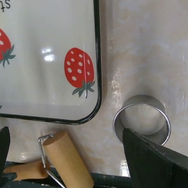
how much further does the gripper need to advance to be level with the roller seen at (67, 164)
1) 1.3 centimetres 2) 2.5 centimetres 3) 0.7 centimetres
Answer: 2
